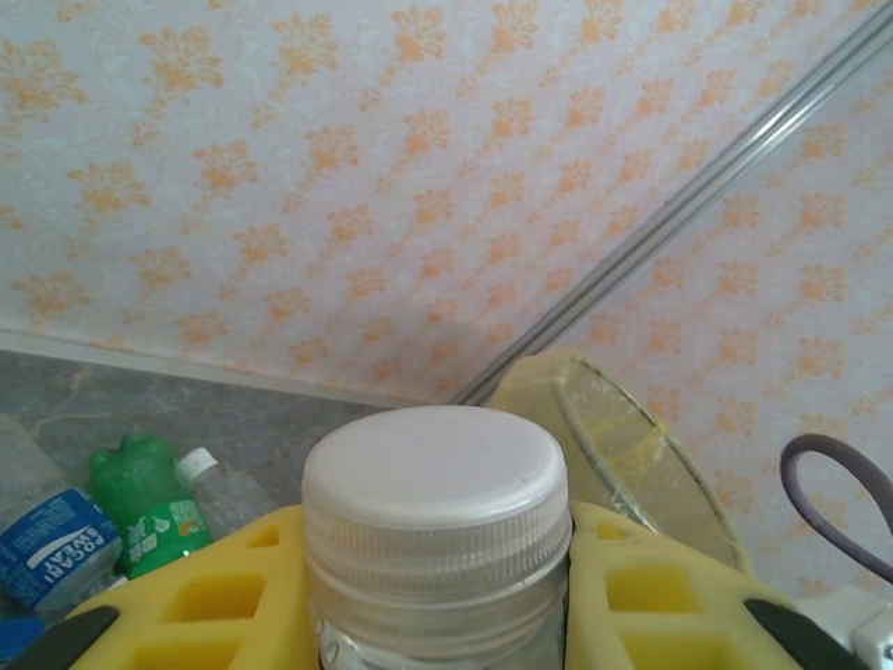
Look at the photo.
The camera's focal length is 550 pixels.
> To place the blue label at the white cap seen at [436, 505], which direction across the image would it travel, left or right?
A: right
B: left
A
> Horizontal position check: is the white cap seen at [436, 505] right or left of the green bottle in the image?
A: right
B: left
A
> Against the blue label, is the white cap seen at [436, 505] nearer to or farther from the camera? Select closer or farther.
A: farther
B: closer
B
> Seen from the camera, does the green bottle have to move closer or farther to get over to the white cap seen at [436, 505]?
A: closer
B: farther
A
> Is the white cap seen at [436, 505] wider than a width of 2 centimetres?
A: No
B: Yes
B
